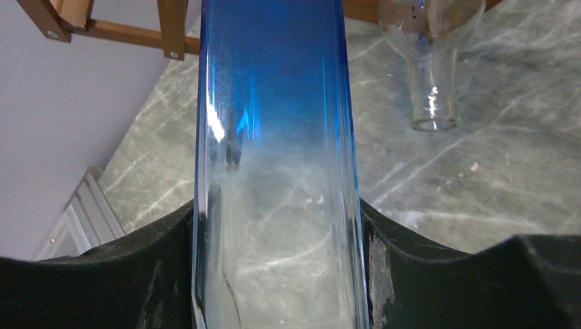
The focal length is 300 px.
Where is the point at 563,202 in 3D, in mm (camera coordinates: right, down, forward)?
(183, 27, 201)

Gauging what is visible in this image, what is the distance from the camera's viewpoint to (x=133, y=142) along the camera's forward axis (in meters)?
0.445

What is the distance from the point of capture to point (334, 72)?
0.118 m

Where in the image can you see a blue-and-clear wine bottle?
(274, 171)

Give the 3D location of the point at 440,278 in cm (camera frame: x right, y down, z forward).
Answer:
(2.5, 2.0, 5.1)

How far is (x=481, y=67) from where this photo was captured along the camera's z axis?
24.0cm

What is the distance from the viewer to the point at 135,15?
0.394 meters

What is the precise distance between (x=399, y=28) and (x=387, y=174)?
118 millimetres

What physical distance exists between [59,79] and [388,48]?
40.4 centimetres

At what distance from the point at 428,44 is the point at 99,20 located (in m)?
0.289

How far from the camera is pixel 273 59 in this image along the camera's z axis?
115 millimetres

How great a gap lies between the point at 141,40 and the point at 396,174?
10.78 inches

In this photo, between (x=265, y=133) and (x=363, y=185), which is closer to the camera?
(x=265, y=133)

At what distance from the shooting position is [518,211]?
8.31 inches

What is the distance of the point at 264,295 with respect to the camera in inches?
3.82

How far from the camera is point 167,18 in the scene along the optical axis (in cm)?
24.1

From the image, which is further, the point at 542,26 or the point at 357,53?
the point at 357,53

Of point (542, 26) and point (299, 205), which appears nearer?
point (299, 205)
